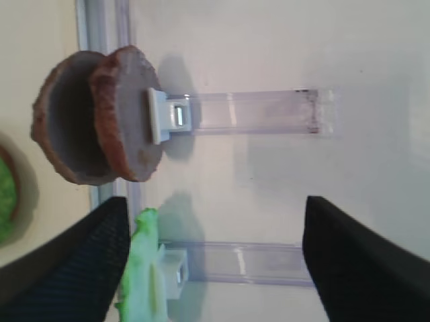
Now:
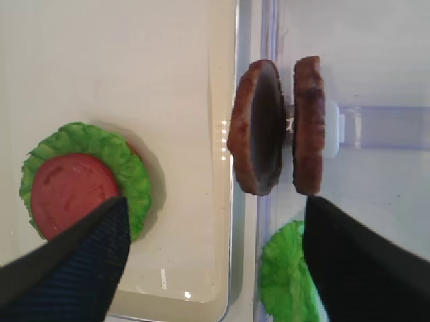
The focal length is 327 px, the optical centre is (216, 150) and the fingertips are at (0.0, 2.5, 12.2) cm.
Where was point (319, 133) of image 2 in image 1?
[110, 118]
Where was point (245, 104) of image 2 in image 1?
[43, 94]
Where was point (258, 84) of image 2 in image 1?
[64, 74]
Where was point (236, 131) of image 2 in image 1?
[36, 121]
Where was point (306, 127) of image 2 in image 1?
[98, 113]
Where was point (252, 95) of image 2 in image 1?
[52, 86]
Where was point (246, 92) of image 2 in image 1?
[47, 82]
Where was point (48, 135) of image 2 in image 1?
out of view
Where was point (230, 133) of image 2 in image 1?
[33, 123]
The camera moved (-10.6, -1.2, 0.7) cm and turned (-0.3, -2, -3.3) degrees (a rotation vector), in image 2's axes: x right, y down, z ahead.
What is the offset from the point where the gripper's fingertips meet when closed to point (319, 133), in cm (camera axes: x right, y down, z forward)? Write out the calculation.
Same point in image 1: (110, 118)
Lens distortion: small
With the camera's turn undone = (110, 118) rotated by (0.3, 2, 3.3) degrees = (124, 111)
Disparity in x = 124 − 319 = -195 px
Pixels from centre = 124 − 216 = -92 px
Depth = (focal length × move right − pixels from centre × move ahead) / disparity = (327 × (-10.6) − (-92) × 0.7) / (-195) = (-3466.2 − (-64.4)) / (-195) = -3401.8 / (-195) = 17.4 cm
Right of the camera = (x − centre x) × depth / focal length = (319 − 216) × 17.4 / 327 = 5.5 cm
Down from the camera = (y − centre y) × depth / focal length = (133 − 150) × 17.4 / 327 = -0.9 cm
Offset = (right, down, depth) − fingertips = (5.5, -0.9, 17.4) − (0.0, 2.5, 12.2) = (5.5, -3.4, 5.2) cm
Between the fingers? no
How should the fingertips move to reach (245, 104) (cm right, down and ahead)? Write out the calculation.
Same point in image 1: (43, 94)
Lens distortion: small
With the camera's turn undone = (43, 94) rotated by (0.3, 2, 3.3) degrees = (61, 84)
Disparity in x = 61 − 245 = -184 px
Pixels from centre = 61 − 216 = -155 px
Depth = (focal length × move right − pixels from centre × move ahead) / disparity = (327 × (-10.6) − (-155) × 0.7) / (-184) = (-3466.2 − (-108.5)) / (-184) = -3357.7 / (-184) = 18.2 cm
Right of the camera = (x − centre x) × depth / focal length = (245 − 216) × 18.2 / 327 = 1.6 cm
Down from the camera = (y − centre y) × depth / focal length = (104 − 150) × 18.2 / 327 = -2.6 cm
Offset = (right, down, depth) − fingertips = (1.6, -2.6, 18.2) − (0.0, 2.5, 12.2) = (1.6, -5.1, 6.0) cm
Between the fingers? no
